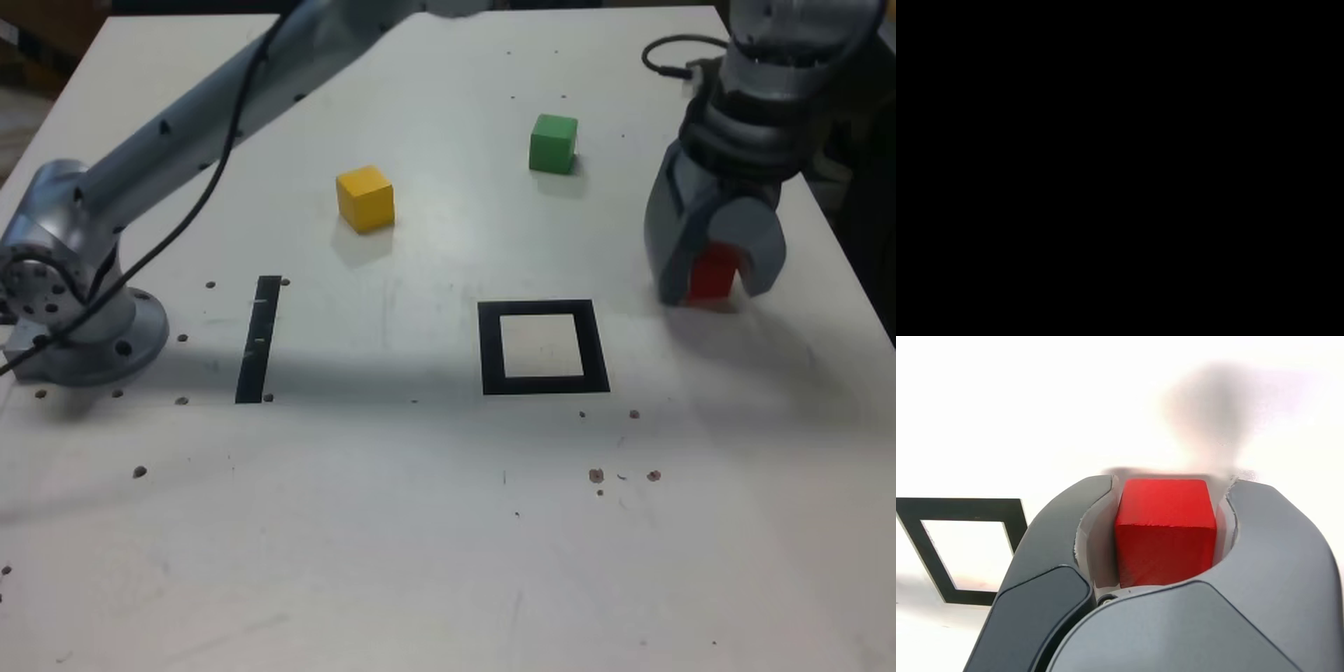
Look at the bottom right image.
Input: Which is the more distant of pixel (939, 375) and the red cube at (1166, 528)?
Output: Pixel (939, 375).
Input: Which is the more distant of pixel (996, 540) and pixel (1038, 623)?
Output: Pixel (996, 540).
Input: Which is the more distant of pixel (986, 638) and pixel (1233, 461)?
Output: Pixel (1233, 461).
Input: Looking at this photo, what's the depth of pixel (1009, 583)? A rough figure will do.
Output: Around 7 centimeters.
Input: What distance is pixel (1262, 557) from the camera at? A rough figure will do.
Output: Around 7 centimeters.
Input: Kindly provide the distance between the red cube at (1166, 528) and pixel (1038, 623). A rough figure will do.
Output: Around 6 centimeters.
Input: Q: distance between pixel (1233, 461) and pixel (986, 638)? A rough figure will do.
Output: Around 13 centimeters.
Input: how far pixel (1262, 557) from pixel (939, 375)
A rough figure will do.
Output: Around 17 centimeters.
